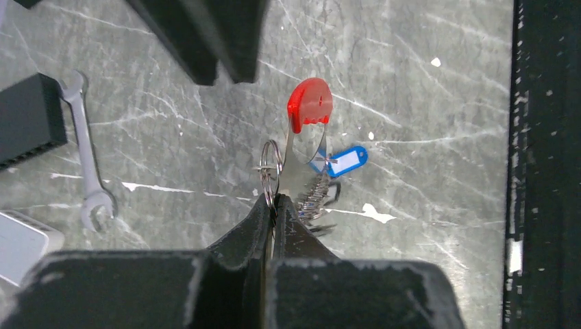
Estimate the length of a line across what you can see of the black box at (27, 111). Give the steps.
Actual span ≈ 10.2 cm
Opposite edges: (23, 81), (33, 155)
Apparent span = sqrt((33 - 23)^2 + (155 - 81)^2) = 75 px
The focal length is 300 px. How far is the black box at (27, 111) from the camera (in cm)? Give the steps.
Depth = focal length * actual span / apparent span = 300 * 10.2 / 75 = 40.8 cm
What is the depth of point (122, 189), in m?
0.371
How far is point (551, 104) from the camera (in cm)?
29.0
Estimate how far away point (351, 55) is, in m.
0.339
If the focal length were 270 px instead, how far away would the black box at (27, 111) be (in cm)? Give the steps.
Depth = focal length * actual span / apparent span = 270 * 10.2 / 75 = 36.7 cm
